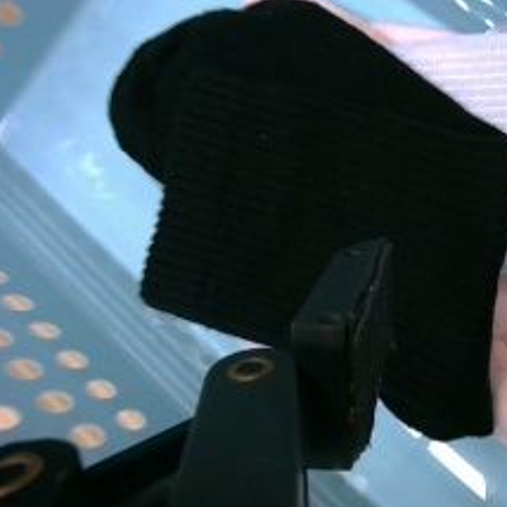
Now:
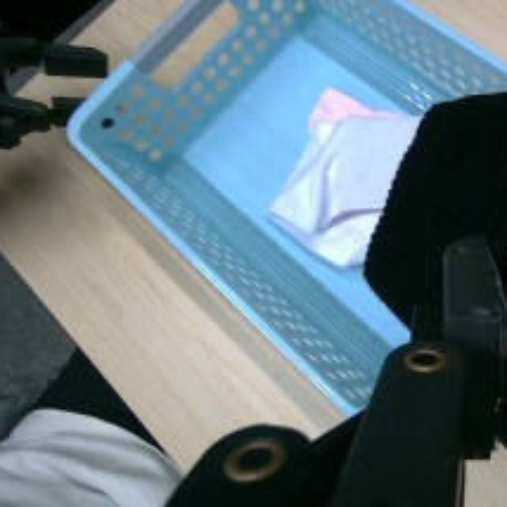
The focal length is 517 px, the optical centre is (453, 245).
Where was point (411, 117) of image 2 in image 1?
[450, 33]
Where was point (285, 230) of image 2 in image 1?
hidden
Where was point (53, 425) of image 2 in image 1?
out of view
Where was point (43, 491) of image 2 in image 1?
out of view
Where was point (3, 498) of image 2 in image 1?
out of view
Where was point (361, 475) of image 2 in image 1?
on the gripper
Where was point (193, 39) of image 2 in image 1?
out of view
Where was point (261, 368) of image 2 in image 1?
out of view
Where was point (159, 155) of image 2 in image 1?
out of view
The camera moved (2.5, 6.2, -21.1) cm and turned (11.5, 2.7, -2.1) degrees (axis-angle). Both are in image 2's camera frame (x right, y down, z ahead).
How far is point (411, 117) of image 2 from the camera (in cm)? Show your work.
Same point in image 1: (450, 33)
Lens distortion: small
Corrected for the turn = (450, 33) rotated by (-11.5, -2.7, 2.1) degrees = (432, 146)
Disparity in y = 146 - 117 = 29 px
Pixels from centre = 146 - 245 = -99 px
Depth = (focal length * move down - pixels from centre * move ahead) / disparity = (517 * 6.2 - (-99) * (-21.1)) / 29 = (3205.4 - 2088.9) / 29 = 1116.5 / 29 = 38.5 cm
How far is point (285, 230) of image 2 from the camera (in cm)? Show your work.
Same point in image 1: hidden, so can't triangulate
Depth by eye ≈ 38.5 cm
